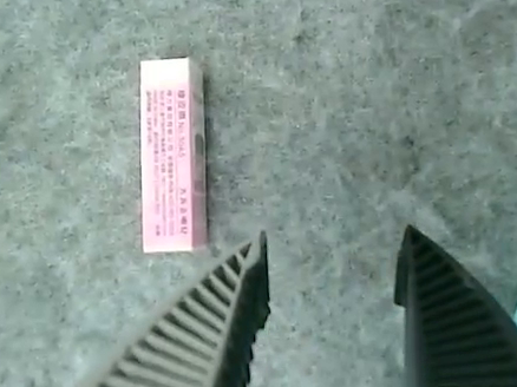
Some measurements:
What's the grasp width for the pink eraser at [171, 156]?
0.019 m
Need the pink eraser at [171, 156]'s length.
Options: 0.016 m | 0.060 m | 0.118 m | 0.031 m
0.060 m
